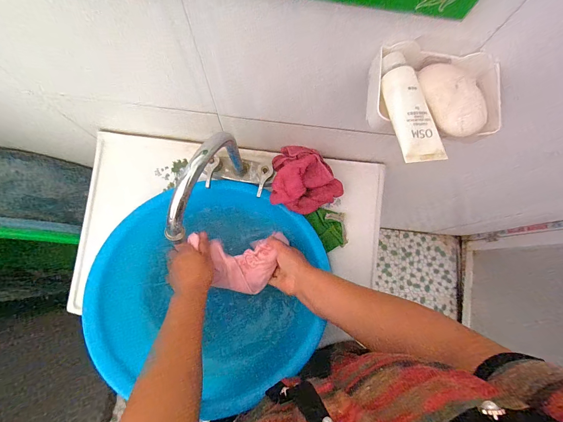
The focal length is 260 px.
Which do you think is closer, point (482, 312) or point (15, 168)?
point (15, 168)

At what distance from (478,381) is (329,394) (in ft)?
0.406

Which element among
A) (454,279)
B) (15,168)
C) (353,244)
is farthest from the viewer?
(454,279)

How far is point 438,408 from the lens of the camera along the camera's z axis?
0.190 m

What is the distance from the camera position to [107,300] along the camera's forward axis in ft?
1.317

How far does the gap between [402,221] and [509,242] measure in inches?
17.09

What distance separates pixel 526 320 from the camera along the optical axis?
98.8cm

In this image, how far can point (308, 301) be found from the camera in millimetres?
407

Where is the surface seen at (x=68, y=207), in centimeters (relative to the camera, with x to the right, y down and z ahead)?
(-57.4, -0.9, 70.6)

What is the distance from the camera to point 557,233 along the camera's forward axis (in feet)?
2.984

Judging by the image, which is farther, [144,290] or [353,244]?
[353,244]

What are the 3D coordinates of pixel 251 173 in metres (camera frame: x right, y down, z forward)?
(-0.059, -0.076, 0.526)

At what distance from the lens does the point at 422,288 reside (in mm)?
1270

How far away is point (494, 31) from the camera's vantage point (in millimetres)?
252

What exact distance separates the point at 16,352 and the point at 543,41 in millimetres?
1573

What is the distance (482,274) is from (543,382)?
1.149 meters

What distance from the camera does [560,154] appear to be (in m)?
0.735

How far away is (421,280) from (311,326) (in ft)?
3.346

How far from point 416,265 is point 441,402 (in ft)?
4.074

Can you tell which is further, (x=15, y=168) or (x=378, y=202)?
(x=15, y=168)

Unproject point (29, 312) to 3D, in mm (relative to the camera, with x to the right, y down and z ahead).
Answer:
(-699, 282, 730)

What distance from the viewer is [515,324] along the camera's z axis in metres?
1.026

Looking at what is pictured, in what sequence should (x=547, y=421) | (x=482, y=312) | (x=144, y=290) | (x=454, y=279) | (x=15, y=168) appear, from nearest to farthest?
(x=547, y=421)
(x=144, y=290)
(x=15, y=168)
(x=482, y=312)
(x=454, y=279)
